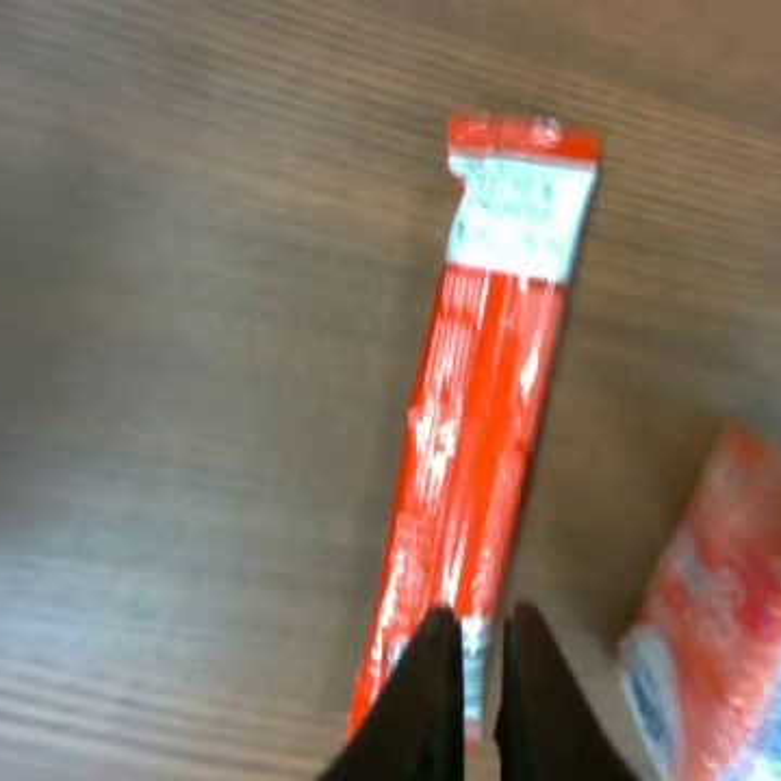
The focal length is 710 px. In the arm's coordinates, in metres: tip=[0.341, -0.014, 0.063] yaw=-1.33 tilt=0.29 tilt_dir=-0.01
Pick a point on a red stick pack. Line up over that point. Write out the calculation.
Red stick pack: at (521, 163)
Where the gripper would land: (461, 484)
Gap right in the image ≈ 0.011 m
Gap up in the image ≈ 0.071 m
Image right, in the arm's axes = (cos(yaw), sin(yaw)) = (cos(-1.33), sin(-1.33)) = (0.238, -0.971)
Image up, in the arm's axes = (-sin(yaw), cos(yaw)) = (0.971, 0.238)
Move = gap right · image right + gap up · image up = 0.011 · (0.238, -0.971) + 0.071 · (0.971, 0.238) = (0.072, 0.006) m
Target = tip + move = (0.341, -0.014) + (0.072, 0.006) = (0.413, -0.008) m
Length of the move = √(0.072² + 0.006²) = 0.072 m
Lined up already (within 0.02 m)? 0.072 ≥ 0.02, so no
